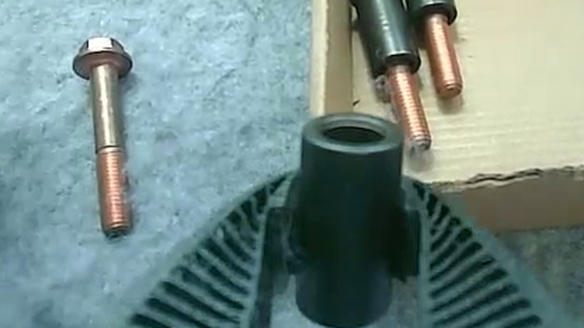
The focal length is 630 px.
the black sleeve at [353, 156] range from camera: 0.11m
the black sleeve at [353, 156] real width: 0.02m
the black sleeve at [353, 156] length: 0.04m
